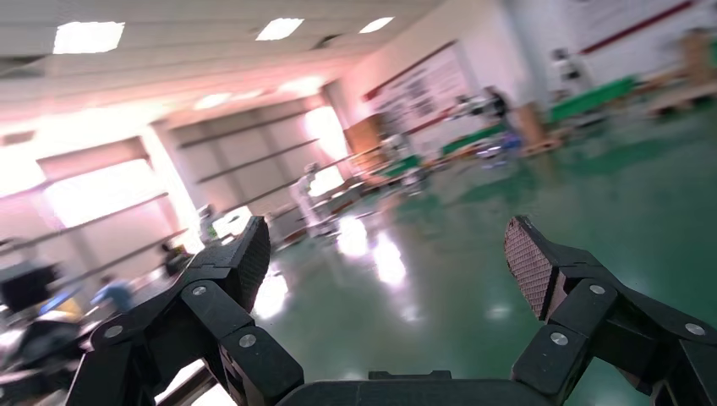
Checking: how far is the spot at (571, 107) from my camera right now, in cm? Reply in plain English.
=> The scene depth at the spot at (571, 107) is 773 cm.
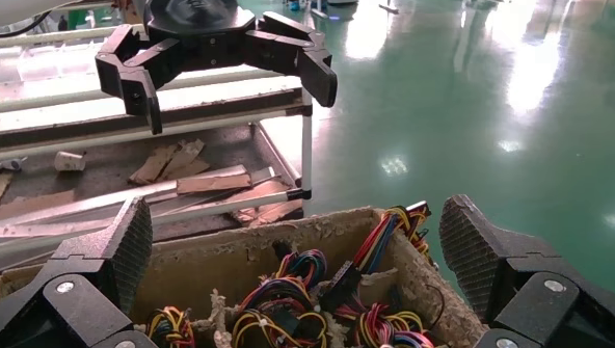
Checking: how far is the spot at (490, 183) from my camera right now, in cm? Reply in plain English.
=> The scene depth at the spot at (490, 183) is 244 cm.
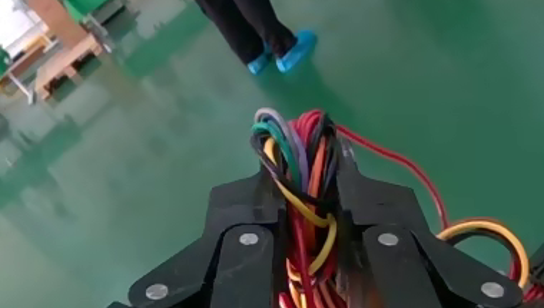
Checking: how far is the spot at (468, 142) from my camera right now, in cm? Reply in plain English.
=> The scene depth at the spot at (468, 142) is 203 cm.
